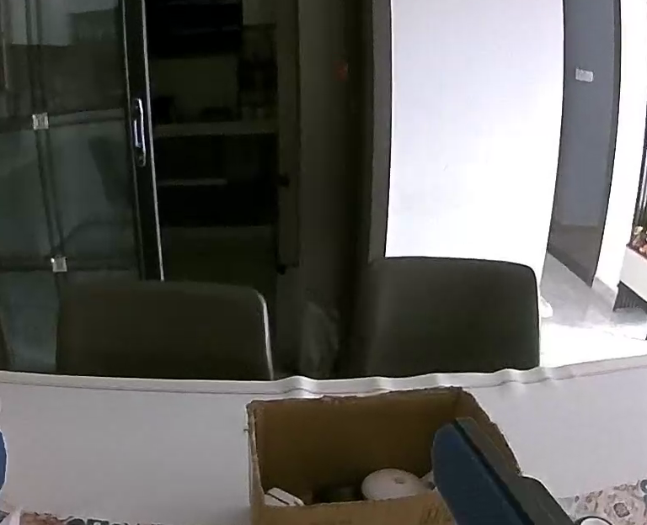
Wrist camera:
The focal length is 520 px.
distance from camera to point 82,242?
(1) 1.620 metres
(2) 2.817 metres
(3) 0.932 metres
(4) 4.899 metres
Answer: (1)
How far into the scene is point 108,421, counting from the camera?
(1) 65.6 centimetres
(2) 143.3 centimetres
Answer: (1)
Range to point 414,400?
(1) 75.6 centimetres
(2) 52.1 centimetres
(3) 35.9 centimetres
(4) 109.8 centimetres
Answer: (2)
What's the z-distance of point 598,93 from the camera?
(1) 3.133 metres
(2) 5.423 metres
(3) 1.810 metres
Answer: (1)
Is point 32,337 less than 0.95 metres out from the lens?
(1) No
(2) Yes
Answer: (1)
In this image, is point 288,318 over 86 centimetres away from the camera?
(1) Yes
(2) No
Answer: (1)
